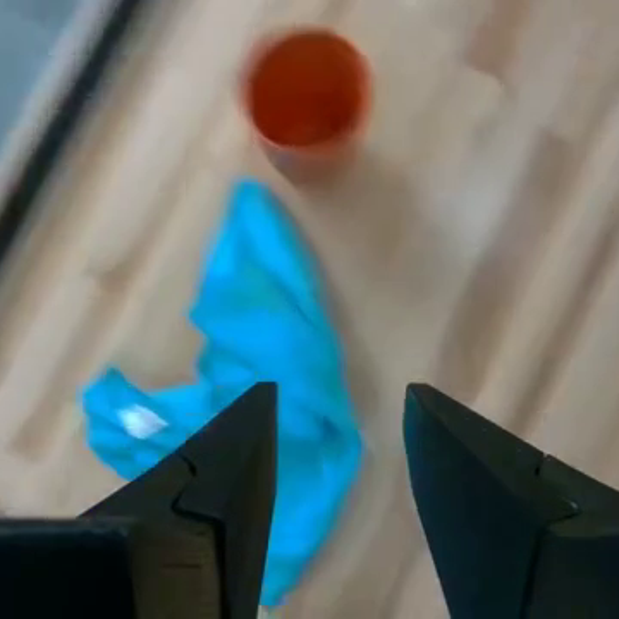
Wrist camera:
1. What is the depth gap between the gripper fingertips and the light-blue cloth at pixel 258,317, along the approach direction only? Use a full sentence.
The fingertips would come level with the light-blue cloth at pixel 258,317 after a forward move of 25.3 cm.
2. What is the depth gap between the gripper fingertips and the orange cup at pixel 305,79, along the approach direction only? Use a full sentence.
The fingertips would come level with the orange cup at pixel 305,79 after a forward move of 30.6 cm.
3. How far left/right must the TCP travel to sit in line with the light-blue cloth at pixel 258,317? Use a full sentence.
The side-to-side move that centers the gripper on the light-blue cloth at pixel 258,317 is 3.8 cm left.
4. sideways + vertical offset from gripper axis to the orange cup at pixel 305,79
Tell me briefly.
The gripper should go 0.8 cm left and 7.6 cm up.
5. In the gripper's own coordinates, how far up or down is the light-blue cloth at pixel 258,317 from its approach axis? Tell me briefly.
Move the gripper 7.3 cm down.
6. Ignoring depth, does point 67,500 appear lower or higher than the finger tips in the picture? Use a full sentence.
Point 67,500 is lower in the picture.
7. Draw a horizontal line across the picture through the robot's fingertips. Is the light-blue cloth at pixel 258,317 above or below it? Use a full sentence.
The light-blue cloth at pixel 258,317 appears above the robot's fingertips in the picture.
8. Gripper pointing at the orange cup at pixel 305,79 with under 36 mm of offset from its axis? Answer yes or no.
no
